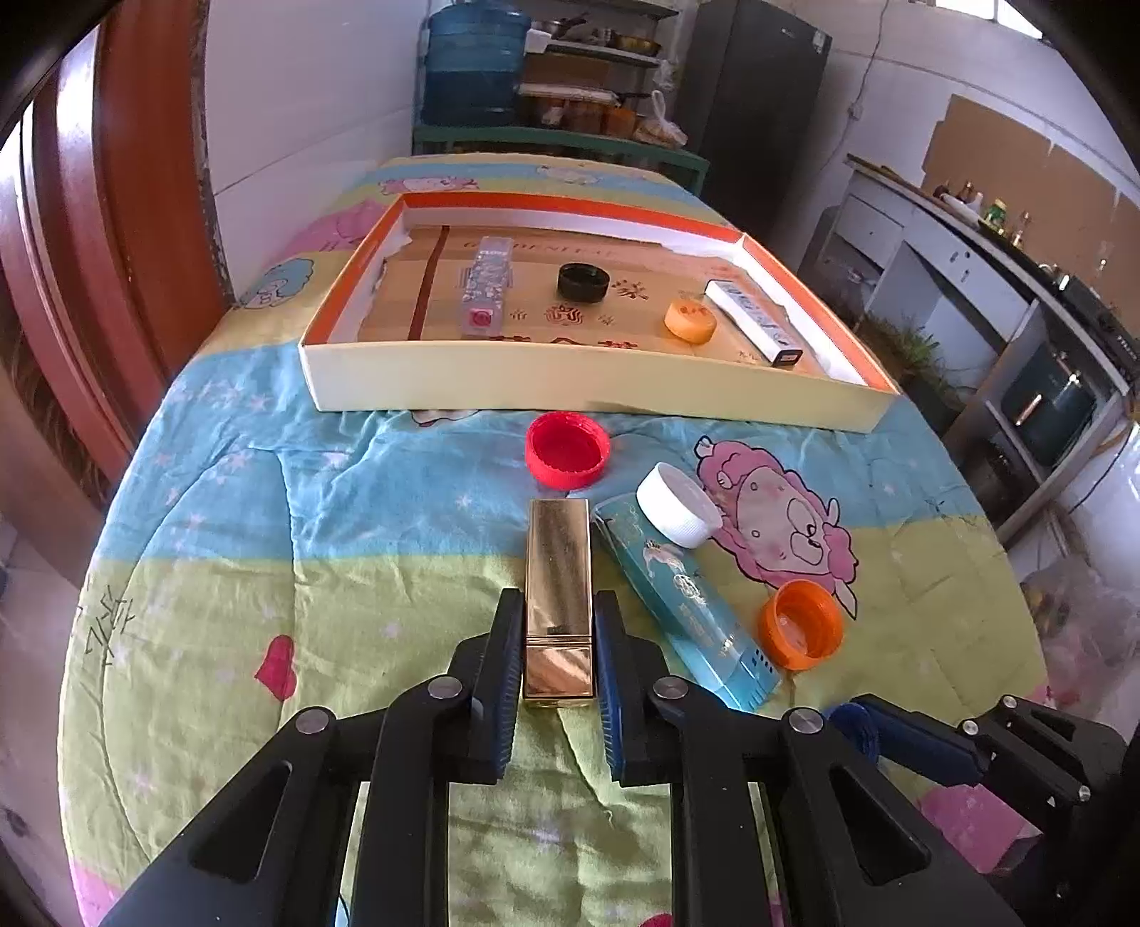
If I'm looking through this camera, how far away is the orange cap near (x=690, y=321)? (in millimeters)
It's roughly 227 millimeters from the lens.
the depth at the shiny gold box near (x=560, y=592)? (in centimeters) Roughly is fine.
12 centimeters.
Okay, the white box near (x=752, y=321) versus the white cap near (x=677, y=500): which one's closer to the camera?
The white cap, it seems.
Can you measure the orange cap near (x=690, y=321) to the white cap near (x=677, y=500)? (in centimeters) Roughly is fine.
roughly 14 centimeters
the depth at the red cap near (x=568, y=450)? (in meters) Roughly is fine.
Approximately 0.17 meters.
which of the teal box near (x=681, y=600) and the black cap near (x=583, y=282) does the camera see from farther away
The black cap is deeper.
